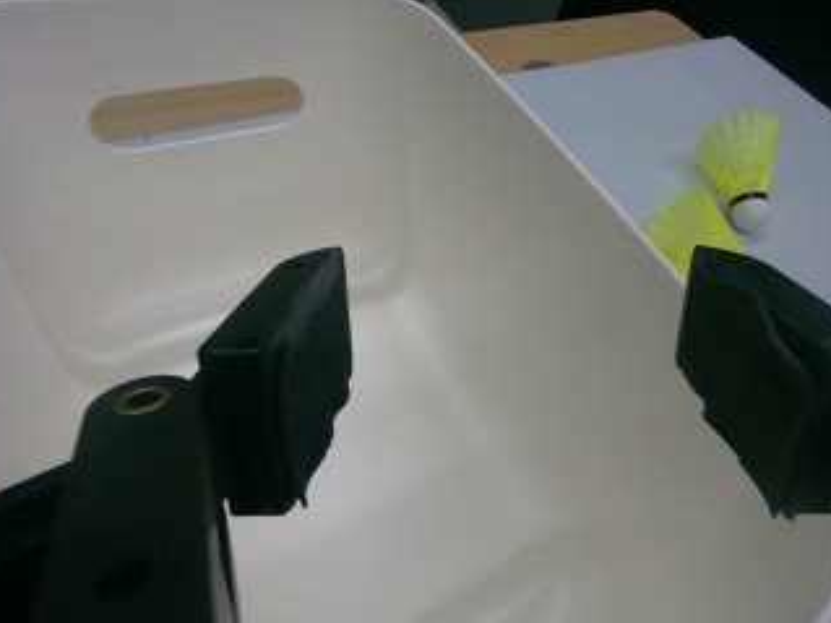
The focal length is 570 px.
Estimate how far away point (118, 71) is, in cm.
20.8
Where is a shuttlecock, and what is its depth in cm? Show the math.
Location: (738, 139)
Opposite edges: (699, 163), (771, 174)
Apparent size = sqrt((771 - 699)^2 + (174 - 163)^2) = 73 px
True size: about 5.2 cm
Distance from the camera = focal length * true size / apparent size = 570 * 5.2 / 73 = 40.6 cm
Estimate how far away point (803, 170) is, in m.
0.501
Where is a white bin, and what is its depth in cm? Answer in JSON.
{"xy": [532, 493], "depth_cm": 27.0}
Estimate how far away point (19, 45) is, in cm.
18.6
